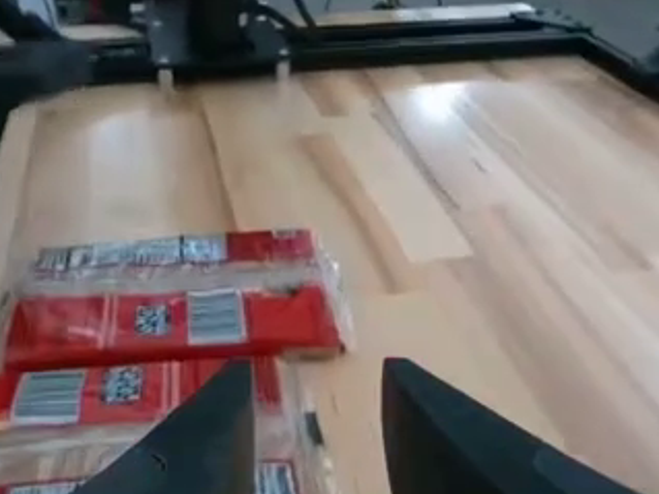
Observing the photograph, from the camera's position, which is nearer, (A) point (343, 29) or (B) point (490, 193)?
(B) point (490, 193)

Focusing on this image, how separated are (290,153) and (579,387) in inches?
10.42

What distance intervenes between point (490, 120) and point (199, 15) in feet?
0.88

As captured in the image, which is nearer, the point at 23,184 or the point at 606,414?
the point at 606,414

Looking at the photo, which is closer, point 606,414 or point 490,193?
point 606,414

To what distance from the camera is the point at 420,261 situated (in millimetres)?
395

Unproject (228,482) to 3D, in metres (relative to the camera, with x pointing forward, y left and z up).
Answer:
(0.075, 0.012, -0.027)

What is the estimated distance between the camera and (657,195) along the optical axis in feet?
1.57

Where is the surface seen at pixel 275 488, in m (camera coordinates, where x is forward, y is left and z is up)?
(0.252, 0.021, -0.092)

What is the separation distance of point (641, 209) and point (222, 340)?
305 millimetres

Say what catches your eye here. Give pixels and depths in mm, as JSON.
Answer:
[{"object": "bags", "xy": [162, 315], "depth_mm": 320}]

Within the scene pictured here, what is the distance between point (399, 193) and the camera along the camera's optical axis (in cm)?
46.1

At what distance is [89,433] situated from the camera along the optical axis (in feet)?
0.85

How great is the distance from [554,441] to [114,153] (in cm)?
35.0

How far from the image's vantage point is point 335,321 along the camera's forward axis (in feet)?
1.09

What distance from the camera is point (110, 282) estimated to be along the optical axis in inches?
13.43

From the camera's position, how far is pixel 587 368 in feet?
1.09

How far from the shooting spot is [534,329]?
1.158 feet
